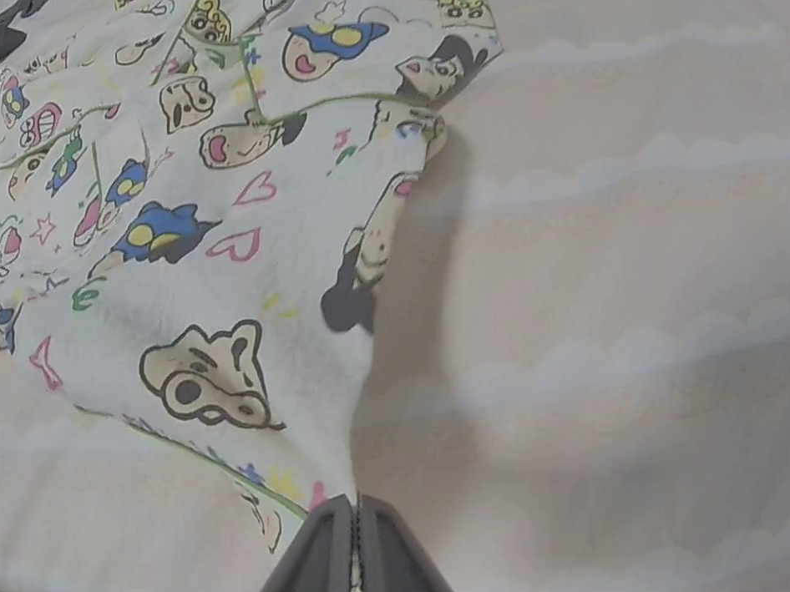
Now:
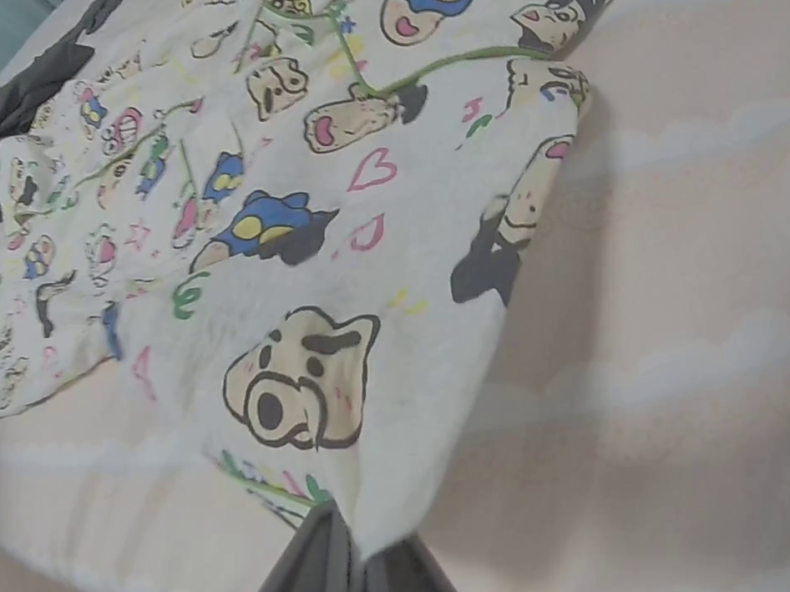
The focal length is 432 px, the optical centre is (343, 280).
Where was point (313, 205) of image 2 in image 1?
[200, 216]
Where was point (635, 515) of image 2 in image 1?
[453, 511]
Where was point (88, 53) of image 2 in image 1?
[19, 38]
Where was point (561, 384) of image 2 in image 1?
[393, 392]
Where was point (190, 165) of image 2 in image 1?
[99, 168]
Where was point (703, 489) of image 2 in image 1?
[514, 492]
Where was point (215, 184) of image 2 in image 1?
[119, 189]
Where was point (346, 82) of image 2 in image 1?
[244, 107]
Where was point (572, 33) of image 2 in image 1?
[448, 86]
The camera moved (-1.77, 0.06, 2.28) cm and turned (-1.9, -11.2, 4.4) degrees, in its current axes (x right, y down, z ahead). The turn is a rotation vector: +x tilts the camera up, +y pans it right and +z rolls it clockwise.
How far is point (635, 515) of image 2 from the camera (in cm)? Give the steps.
Match in image 1: (453, 511)
Lens distortion: too large to triangulate
Estimated depth ≈ 10.2 cm
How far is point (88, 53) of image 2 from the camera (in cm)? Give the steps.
Match in image 1: (19, 38)
Lens distortion: too large to triangulate
Estimated depth ≈ 53.5 cm
